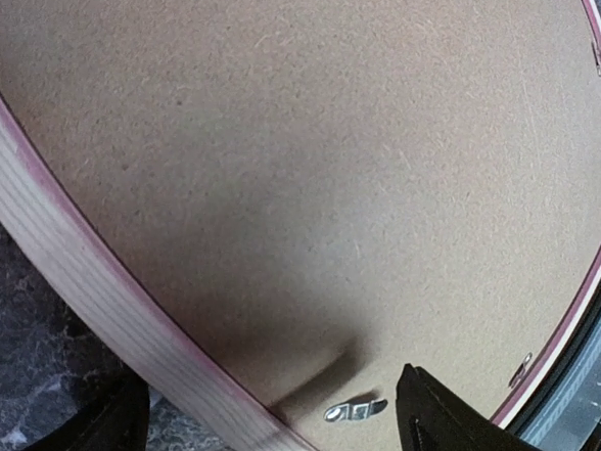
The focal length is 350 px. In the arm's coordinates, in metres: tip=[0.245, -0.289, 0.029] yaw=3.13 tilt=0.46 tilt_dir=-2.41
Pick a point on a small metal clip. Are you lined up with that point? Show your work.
Small metal clip: pixel (354, 412)
Going straight down, the gripper lands at: (269, 387)
Offset right in the image: about 0.032 m
Offset up in the image: about -0.023 m
Image right, in the arm's axes = (cos(yaw), sin(yaw)) = (cos(3.13), sin(3.13)) = (-1.000, 0.012)
Image up, in the arm's axes = (-sin(yaw), cos(yaw)) = (-0.012, -1.000)
Move = offset right * image right + offset up * image up = 0.032 * (-1.000, 0.012) + (-0.023) * (-0.012, -1.000) = (-0.032, 0.023) m
New position = tip + move = (0.245, -0.289) + (-0.032, 0.023) = (0.213, -0.266) m
Length of the move = sqrt((-0.032)^2 + 0.023^2) = 0.039 m
Lined up (within 0.02 m)? 0.039 >= 0.02, so no
